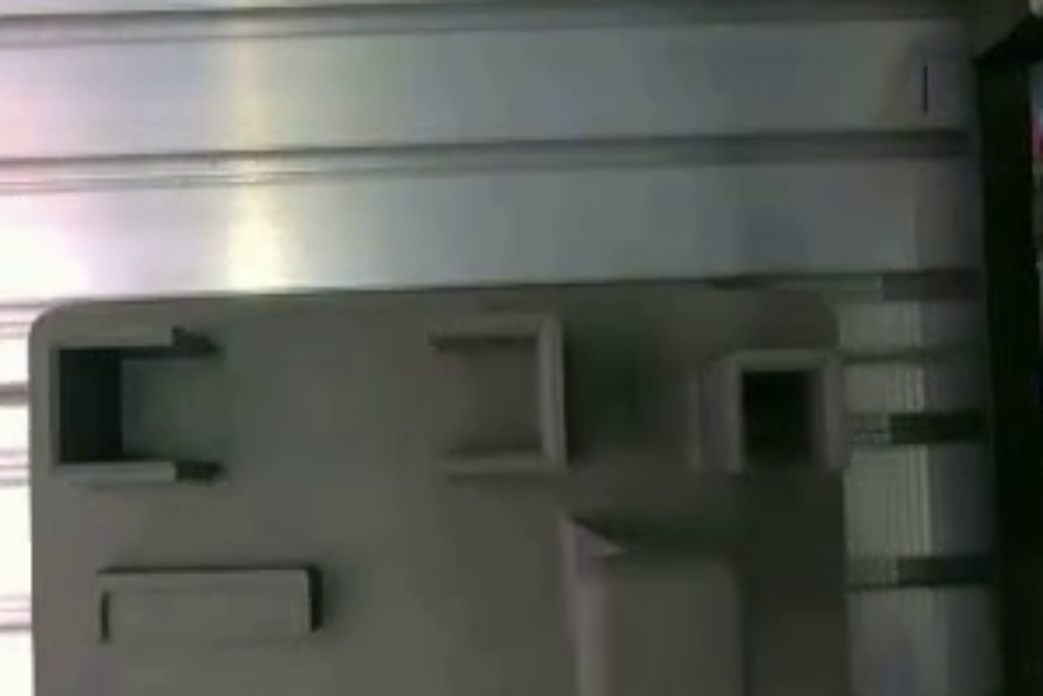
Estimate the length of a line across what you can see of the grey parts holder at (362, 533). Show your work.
Physical size ≈ 21.6 cm
Opposite edges: (37, 673), (845, 650)
Size in pixels = sqrt((845 - 37)^2 + (673 - 650)^2) = 808 px
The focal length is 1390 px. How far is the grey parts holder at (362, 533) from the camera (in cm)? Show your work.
Depth = focal length * physical size / size in pixels = 1390 * 21.6 / 808 = 37.2 cm
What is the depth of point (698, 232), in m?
0.381
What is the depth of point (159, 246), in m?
0.375
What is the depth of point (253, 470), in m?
0.368
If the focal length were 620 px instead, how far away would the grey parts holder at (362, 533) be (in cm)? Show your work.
Depth = focal length * physical size / size in pixels = 620 * 21.6 / 808 = 16.6 cm
